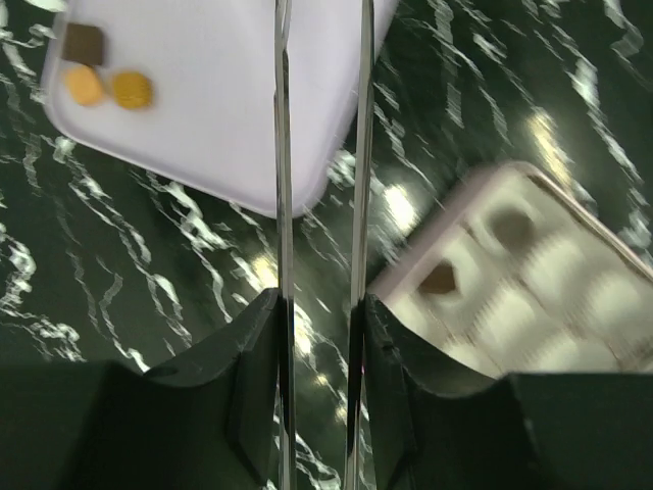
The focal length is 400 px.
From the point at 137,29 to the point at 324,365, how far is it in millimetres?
306

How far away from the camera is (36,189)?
0.323 metres

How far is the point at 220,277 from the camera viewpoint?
0.333 m

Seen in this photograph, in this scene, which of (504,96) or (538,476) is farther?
(504,96)

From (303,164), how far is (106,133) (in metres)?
0.157

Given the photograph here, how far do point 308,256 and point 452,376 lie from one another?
10.19 inches

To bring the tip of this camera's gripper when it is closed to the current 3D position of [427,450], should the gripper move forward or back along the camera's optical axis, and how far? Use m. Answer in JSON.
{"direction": "back", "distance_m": 0.098}

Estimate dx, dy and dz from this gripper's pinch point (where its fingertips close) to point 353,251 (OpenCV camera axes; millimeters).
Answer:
(23, -17, 176)

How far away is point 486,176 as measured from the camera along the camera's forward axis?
0.907 feet

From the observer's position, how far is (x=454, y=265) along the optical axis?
0.305 meters

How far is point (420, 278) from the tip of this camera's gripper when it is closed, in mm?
169

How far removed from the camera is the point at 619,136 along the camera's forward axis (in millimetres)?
305

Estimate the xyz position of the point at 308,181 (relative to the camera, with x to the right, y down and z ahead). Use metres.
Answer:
(-0.015, -0.052, 0.309)

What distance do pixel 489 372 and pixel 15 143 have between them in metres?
0.419

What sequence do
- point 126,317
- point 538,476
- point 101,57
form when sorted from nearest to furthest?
1. point 538,476
2. point 101,57
3. point 126,317

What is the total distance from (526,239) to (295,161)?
0.186m

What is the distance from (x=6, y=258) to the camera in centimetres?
33.4

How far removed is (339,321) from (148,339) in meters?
0.167

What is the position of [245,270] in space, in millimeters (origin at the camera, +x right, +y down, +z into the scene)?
(-69, 18, 332)

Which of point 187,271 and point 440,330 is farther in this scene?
point 187,271

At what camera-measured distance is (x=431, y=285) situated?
30.7cm

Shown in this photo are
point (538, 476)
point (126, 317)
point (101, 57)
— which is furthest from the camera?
point (126, 317)

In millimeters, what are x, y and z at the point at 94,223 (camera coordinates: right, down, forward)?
(-194, -21, 327)

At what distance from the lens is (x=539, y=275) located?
30.1cm

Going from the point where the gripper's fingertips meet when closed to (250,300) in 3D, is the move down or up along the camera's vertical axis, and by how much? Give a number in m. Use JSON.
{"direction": "down", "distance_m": 0.024}

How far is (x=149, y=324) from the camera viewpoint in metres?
0.343
